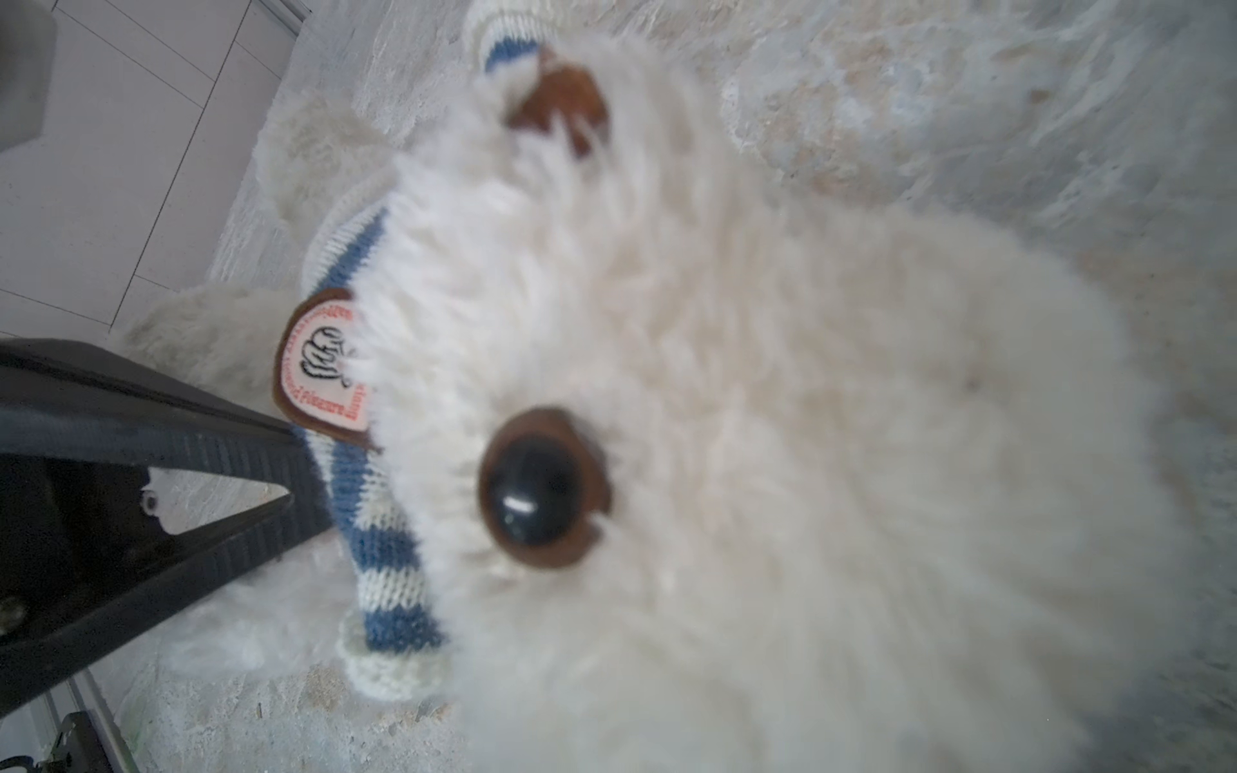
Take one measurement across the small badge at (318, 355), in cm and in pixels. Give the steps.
Real size ≈ 3.3 cm
Edges: (315, 294), (323, 432)
Size in pixels = √((323 - 315)² + (432 - 294)²) = 138 px
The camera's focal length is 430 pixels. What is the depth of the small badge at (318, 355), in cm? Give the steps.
Distance from the camera = focal length · real size / size in pixels = 430 · 3.3 / 138 = 10.3 cm
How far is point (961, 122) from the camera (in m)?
0.134
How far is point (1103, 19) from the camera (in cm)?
12.2
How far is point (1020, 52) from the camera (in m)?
0.131
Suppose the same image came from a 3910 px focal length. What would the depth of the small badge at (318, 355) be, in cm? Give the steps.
Distance from the camera = focal length · real size / size in pixels = 3910 · 3.3 / 138 = 93.5 cm
